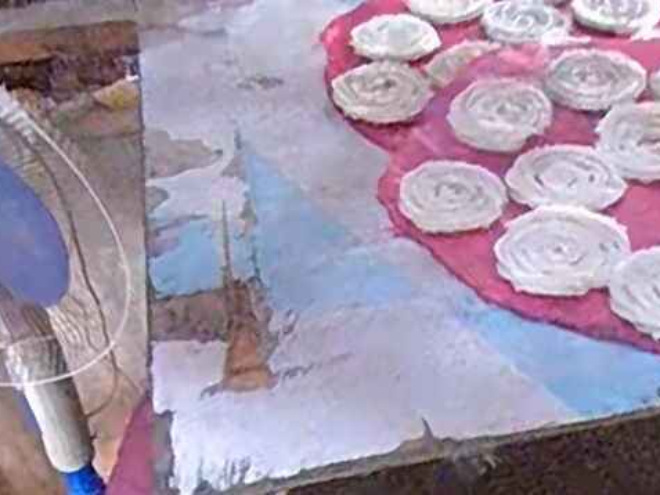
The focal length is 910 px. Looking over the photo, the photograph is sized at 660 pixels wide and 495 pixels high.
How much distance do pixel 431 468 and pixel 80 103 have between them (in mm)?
852

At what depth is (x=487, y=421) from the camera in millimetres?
473

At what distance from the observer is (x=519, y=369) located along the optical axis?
498mm

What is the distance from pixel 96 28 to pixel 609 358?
0.82m

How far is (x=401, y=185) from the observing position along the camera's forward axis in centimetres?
63.4

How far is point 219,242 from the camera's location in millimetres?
597

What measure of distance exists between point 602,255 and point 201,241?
0.844 feet

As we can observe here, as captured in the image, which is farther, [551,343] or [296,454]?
[551,343]

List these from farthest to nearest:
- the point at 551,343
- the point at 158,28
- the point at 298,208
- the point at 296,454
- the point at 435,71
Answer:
the point at 158,28 > the point at 435,71 > the point at 298,208 > the point at 551,343 > the point at 296,454

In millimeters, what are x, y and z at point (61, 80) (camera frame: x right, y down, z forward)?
(-332, -206, 1146)

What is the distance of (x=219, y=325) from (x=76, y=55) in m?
0.69

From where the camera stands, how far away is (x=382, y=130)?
692 mm

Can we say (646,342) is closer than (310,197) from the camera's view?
Yes

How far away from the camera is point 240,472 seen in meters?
0.46

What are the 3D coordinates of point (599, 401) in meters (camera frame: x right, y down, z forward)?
(0.143, 0.082, 0.479)

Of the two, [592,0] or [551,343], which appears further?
[592,0]

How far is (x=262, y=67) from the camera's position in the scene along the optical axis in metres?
0.77

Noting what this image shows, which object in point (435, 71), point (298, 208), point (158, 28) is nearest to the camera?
point (298, 208)

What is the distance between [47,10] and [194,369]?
70.6 cm

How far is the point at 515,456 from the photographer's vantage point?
0.47 meters

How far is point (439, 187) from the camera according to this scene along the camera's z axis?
0.62 metres

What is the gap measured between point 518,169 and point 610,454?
225 millimetres

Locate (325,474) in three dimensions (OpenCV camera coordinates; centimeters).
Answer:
(-0.2, 11.4, 45.8)
